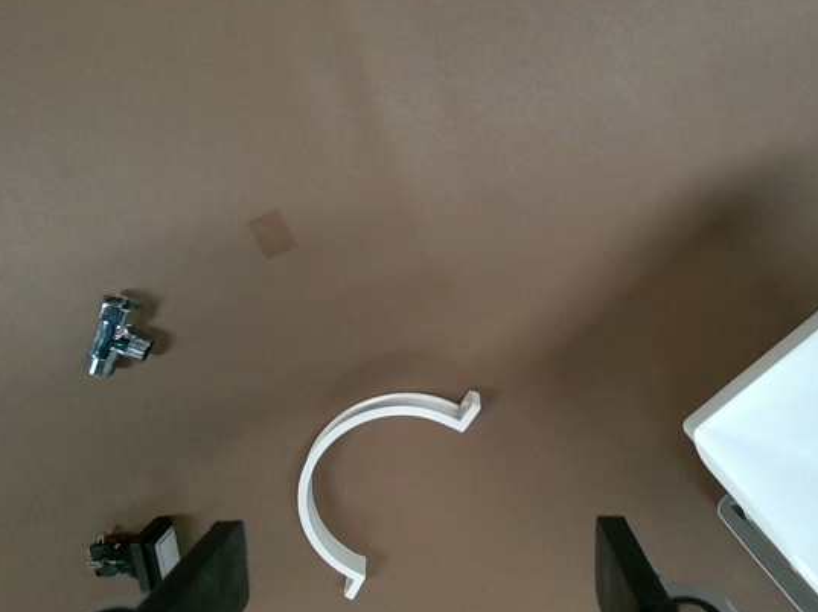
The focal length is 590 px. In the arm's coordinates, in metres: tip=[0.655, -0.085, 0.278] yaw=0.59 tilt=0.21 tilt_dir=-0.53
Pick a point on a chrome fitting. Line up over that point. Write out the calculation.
Chrome fitting: at (116, 332)
Spot straight below the gripper: (411, 288)
Gap right in the image ≈ -0.205 m
Gap up in the image ≈ -0.018 m
Image right, in the arm's axes = (cos(yaw), sin(yaw)) = (cos(0.59), sin(0.59)) = (0.831, 0.556)
Image up, in the arm's axes = (-sin(yaw), cos(yaw)) = (-0.556, 0.831)
Move = gap right * image right + gap up * image up = -0.205 * (0.831, 0.556) + (-0.018) * (-0.556, 0.831) = (-0.160, -0.129) m
Goal = tip + move = (0.655, -0.085) + (-0.160, -0.129) = (0.495, -0.214) m
Distance to move = sqrt((-0.160)^2 + (-0.129)^2) = 0.206 m
Lined up to begin with (within 0.02 m)? 0.206 >= 0.02, so no
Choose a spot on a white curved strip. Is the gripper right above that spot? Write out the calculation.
White curved strip: at (308, 498)
Spot straight below the gripper: (411, 288)
Gap right in the image ≈ -0.087 m
Gap up in the image ≈ -0.161 m
Image right, in the arm's axes = (cos(yaw), sin(yaw)) = (cos(0.59), sin(0.59)) = (0.831, 0.556)
Image up, in the arm's axes = (-sin(yaw), cos(yaw)) = (-0.556, 0.831)
Move = gap right * image right + gap up * image up = -0.087 * (0.831, 0.556) + (-0.161) * (-0.556, 0.831) = (0.017, -0.182) m
Goal = tip + move = (0.655, -0.085) + (0.017, -0.182) = (0.672, -0.267) m
Distance to move = sqrt(0.017^2 + (-0.182)^2) = 0.183 m
Lined up (within 0.02 m)? 0.183 >= 0.02, so no
